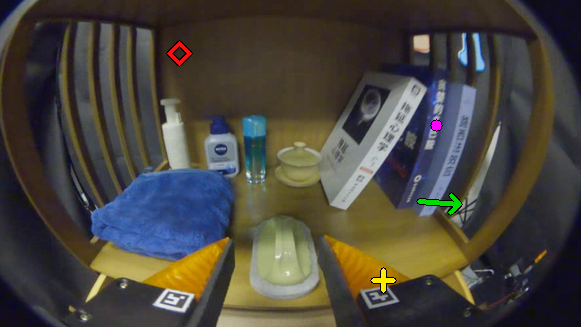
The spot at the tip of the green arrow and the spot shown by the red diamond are 23.8 in apart.
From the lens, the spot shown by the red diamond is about 13.6 in away.
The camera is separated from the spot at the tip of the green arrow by 10.1 in.
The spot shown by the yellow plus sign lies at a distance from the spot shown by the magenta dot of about 11.0 in.
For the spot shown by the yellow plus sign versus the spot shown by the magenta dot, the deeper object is the spot shown by the magenta dot.
